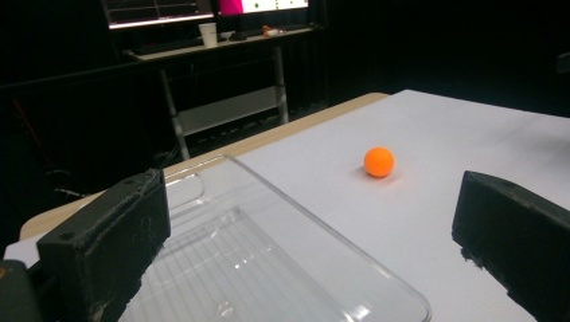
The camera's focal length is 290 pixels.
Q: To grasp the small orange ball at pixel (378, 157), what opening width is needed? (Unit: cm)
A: approximately 3.9 cm
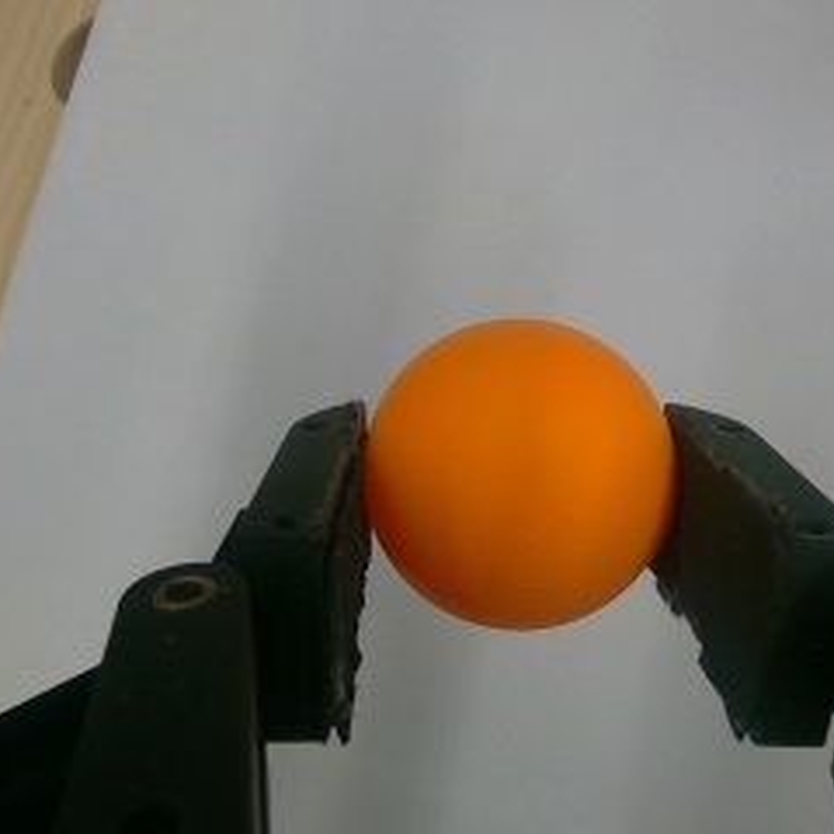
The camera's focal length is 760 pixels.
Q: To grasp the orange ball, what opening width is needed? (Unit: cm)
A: approximately 3.4 cm
